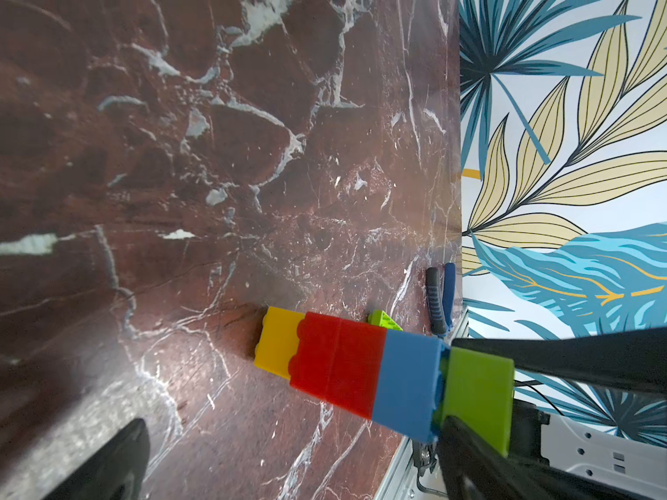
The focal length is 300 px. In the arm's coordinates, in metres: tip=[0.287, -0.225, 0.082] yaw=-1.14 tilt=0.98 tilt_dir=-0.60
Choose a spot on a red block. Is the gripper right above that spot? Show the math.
Red block: at (351, 368)
Where the gripper would land: (180, 377)
Error right in the image ≈ 0.032 m
Error up in the image ≈ 0.010 m
Image right, in the arm's axes = (cos(yaw), sin(yaw)) = (cos(-1.14), sin(-1.14)) = (0.418, -0.909)
Image up, in the arm's axes = (-sin(yaw), cos(yaw)) = (0.909, 0.418)
Move = error right × image right + error up × image up = 0.032 × (0.418, -0.909) + 0.010 × (0.909, 0.418) = (0.022, -0.025) m
Goal = tip + move = (0.287, -0.225) + (0.022, -0.025) = (0.309, -0.250) m
Length of the move = √(0.022² + (-0.025)²) = 0.033 m
Lined up (within 0.02 m)? 0.033 ≥ 0.02, so no
